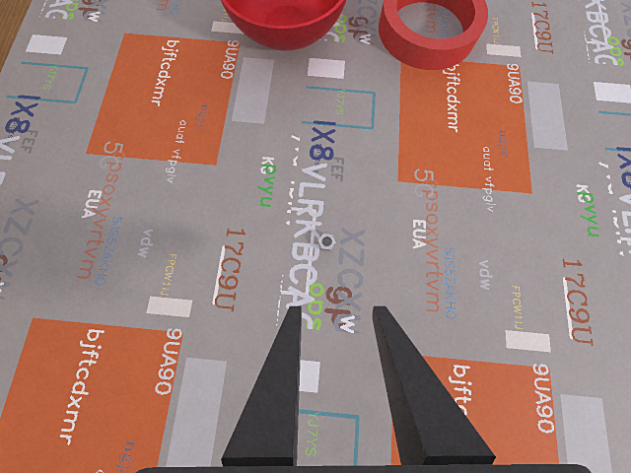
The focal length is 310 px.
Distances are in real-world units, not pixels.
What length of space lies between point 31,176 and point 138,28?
18.2cm

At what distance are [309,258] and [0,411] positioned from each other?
0.825ft

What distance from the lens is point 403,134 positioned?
0.943 ft

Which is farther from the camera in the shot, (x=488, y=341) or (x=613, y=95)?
(x=613, y=95)

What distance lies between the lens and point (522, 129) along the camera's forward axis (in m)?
0.29

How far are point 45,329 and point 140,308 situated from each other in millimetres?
73

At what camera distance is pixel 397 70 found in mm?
306

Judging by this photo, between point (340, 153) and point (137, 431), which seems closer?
point (137, 431)

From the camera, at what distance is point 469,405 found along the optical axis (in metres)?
0.23

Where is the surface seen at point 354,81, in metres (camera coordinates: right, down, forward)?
(0.038, -0.153, 0.303)

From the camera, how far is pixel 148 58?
0.31 metres

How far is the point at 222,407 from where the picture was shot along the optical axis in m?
0.23

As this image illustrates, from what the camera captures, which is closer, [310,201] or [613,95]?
[310,201]

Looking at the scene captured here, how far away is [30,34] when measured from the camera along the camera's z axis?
31.3 centimetres

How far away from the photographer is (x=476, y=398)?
0.23m

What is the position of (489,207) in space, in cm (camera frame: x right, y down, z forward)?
(15.3, -2.6, 26.9)

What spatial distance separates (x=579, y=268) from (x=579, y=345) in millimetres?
62
